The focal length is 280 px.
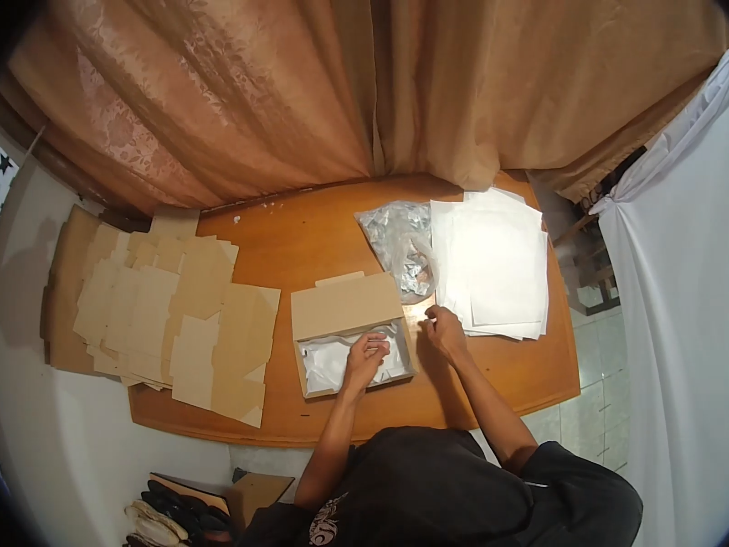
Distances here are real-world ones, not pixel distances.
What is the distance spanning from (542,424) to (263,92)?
178.5 cm

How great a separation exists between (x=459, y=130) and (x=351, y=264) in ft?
1.454

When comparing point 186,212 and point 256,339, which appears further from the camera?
point 186,212

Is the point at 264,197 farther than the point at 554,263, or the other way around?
the point at 264,197

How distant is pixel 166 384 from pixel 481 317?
3.064ft

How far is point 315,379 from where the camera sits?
2.148ft

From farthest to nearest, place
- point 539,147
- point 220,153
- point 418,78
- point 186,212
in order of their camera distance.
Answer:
point 186,212
point 539,147
point 220,153
point 418,78

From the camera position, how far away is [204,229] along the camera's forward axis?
2.777 ft

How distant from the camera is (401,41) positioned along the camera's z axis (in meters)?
0.363

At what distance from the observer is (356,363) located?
500 mm

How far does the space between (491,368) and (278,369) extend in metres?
0.562

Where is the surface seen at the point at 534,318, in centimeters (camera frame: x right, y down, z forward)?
(45.0, 12.1, 64.2)

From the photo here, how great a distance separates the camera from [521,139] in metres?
0.651

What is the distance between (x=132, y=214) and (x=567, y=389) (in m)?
1.592

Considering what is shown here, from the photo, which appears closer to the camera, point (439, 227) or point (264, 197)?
point (439, 227)

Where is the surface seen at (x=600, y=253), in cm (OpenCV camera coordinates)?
(135.6, -11.9, 119.4)

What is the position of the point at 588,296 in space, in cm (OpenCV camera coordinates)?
(133.8, 14.0, 128.7)

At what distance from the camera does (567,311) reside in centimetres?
66.8

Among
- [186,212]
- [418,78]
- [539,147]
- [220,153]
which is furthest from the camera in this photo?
[186,212]

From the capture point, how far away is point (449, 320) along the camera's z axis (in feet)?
1.798

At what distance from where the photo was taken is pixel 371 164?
30.27 inches

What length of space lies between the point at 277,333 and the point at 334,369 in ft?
0.616

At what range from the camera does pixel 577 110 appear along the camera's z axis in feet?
1.536
